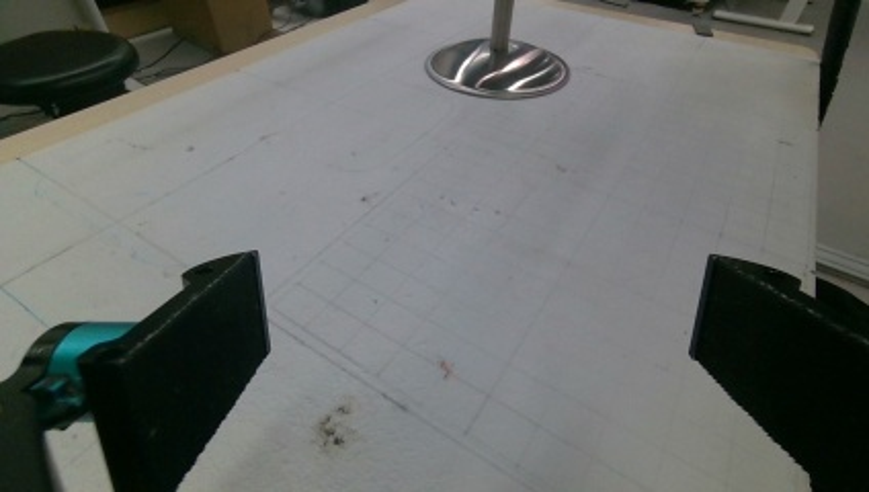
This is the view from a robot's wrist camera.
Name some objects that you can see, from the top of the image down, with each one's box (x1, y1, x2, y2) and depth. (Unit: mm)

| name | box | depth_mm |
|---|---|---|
| silver metal stand | [426, 0, 570, 98] | 445 |
| black round stool | [0, 31, 139, 117] | 938 |

